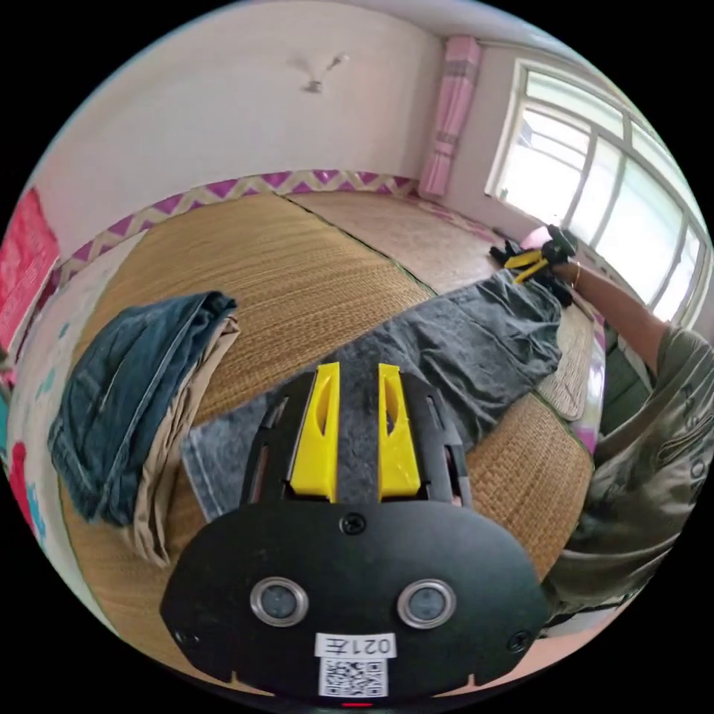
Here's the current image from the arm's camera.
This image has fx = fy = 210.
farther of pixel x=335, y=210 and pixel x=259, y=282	pixel x=335, y=210
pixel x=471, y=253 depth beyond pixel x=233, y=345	60 cm
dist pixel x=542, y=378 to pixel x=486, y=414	27 cm
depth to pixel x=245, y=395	33 cm
